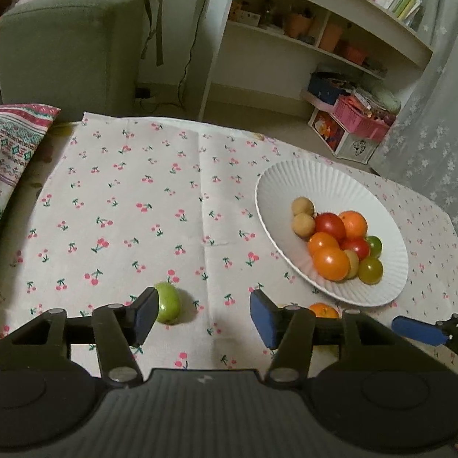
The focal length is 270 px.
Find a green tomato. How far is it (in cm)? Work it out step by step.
Pixel: (168, 303)
Opposite edges: (167, 282), (169, 324)
Size in the image = √((169 − 167)² + (324 − 282)²) = 42 px
True size ≈ 3.4 cm
Depth = focal length × true size ÷ size in the image = 270 × 3.4 ÷ 42 = 21.9 cm
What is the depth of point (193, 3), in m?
0.813
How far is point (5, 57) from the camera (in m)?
0.250
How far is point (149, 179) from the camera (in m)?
0.317
